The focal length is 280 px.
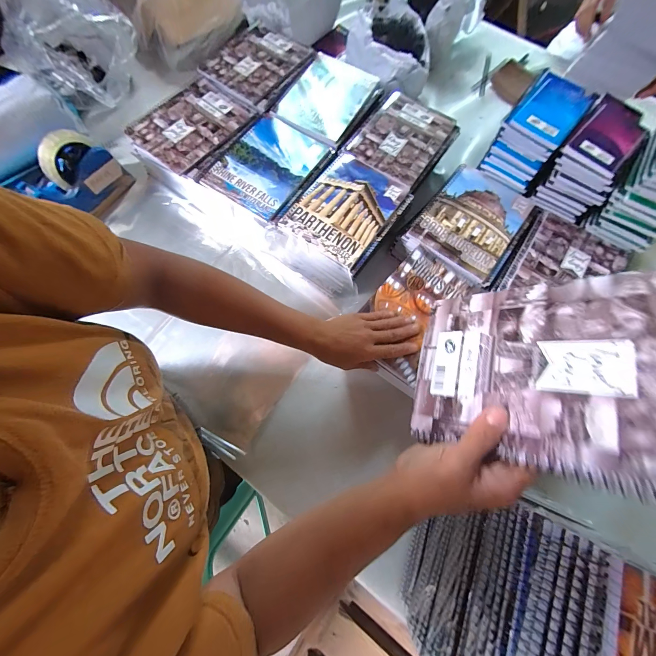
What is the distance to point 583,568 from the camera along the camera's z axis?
180 millimetres

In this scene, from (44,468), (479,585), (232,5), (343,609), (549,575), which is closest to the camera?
(44,468)

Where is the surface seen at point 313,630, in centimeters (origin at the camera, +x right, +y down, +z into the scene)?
(-4.7, 99.0, 90.6)

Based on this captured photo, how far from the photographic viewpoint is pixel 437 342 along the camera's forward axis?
0.932 ft

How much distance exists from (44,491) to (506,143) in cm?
68.2

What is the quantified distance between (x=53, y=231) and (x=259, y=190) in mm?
337

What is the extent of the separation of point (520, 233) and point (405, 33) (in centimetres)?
51.2

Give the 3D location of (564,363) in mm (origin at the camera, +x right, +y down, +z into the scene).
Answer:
(170, 26, 199)

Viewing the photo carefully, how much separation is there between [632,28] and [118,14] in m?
0.886

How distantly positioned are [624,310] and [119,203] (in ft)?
2.527

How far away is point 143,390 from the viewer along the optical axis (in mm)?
260

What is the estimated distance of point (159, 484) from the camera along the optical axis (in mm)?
225

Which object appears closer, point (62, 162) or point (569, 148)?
point (569, 148)

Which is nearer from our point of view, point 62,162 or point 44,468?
point 44,468

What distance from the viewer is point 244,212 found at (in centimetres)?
66.3

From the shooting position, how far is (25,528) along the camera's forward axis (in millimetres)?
137

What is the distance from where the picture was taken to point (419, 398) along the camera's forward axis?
0.897ft

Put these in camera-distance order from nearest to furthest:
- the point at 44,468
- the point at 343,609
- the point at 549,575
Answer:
1. the point at 44,468
2. the point at 549,575
3. the point at 343,609

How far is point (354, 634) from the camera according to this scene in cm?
87.5

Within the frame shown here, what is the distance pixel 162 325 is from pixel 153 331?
0.019 m

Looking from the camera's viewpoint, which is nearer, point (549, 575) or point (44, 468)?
point (44, 468)

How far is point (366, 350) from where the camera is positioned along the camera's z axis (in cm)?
37.4

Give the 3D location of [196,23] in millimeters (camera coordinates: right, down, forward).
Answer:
(-310, -719, 654)
